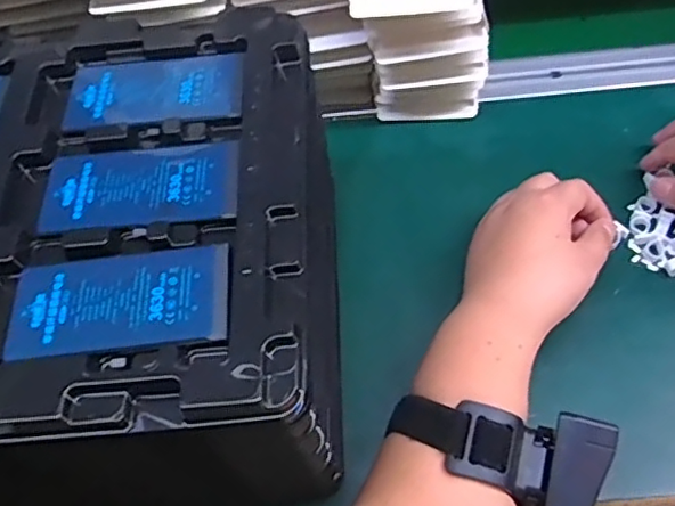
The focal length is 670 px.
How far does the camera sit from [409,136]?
19.87 inches

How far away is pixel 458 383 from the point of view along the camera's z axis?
0.332 meters

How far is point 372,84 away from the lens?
1.653ft

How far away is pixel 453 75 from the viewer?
1.534 feet

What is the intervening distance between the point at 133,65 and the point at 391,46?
0.178 m

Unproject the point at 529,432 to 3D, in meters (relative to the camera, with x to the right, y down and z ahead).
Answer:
(0.098, 0.092, 0.339)

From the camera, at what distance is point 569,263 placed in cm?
37.5

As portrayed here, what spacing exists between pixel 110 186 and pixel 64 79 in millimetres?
83

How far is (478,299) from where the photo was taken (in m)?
0.361

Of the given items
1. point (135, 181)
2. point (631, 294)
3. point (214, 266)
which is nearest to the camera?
point (214, 266)

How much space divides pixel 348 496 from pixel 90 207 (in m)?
0.202

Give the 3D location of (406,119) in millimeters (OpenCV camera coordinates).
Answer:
(53, -102, 512)

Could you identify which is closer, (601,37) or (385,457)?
(385,457)

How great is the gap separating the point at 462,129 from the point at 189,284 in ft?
0.962

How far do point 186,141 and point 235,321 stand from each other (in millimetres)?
102

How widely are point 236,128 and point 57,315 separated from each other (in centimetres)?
11.5

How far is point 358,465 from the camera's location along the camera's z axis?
1.237 feet

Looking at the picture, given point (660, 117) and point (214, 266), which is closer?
point (214, 266)

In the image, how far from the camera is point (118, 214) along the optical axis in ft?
0.982

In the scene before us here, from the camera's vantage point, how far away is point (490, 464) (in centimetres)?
31.2

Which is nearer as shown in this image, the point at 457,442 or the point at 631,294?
the point at 457,442

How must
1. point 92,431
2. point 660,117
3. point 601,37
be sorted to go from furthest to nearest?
point 601,37
point 660,117
point 92,431

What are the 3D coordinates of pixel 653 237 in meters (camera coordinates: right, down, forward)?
(0.205, -0.010, 0.425)
